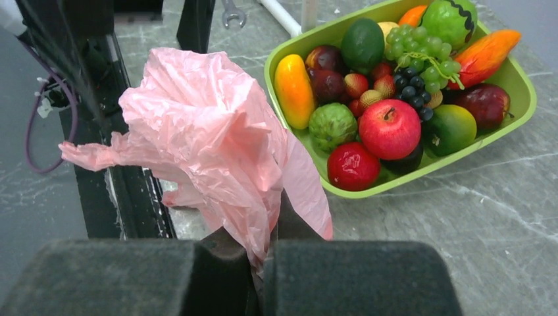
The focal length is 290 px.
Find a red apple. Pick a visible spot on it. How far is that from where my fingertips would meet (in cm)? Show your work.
Where the fingertips would meet: pixel (273, 192), depth: about 14.9 cm
Red apple: pixel (390, 121), depth: about 35.9 cm
Ahead = object depth - fingertip depth = 35.9 - 14.9 = 21.0 cm
Right of the fingertips: about 14.0 cm
Down from the fingertips: about -6.3 cm
Straight-line distance = sqrt(ahead^2 + right^2 + down^2) = sqrt(21.0^2 + 14.0^2 + (-6.3)^2) = 26.0 cm
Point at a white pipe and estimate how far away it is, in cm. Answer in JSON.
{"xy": [293, 26], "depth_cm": 53.4}
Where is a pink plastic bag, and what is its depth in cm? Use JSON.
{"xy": [235, 164], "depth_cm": 9.2}
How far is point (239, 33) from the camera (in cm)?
57.0
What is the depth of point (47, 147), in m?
0.50
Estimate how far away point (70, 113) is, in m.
0.52
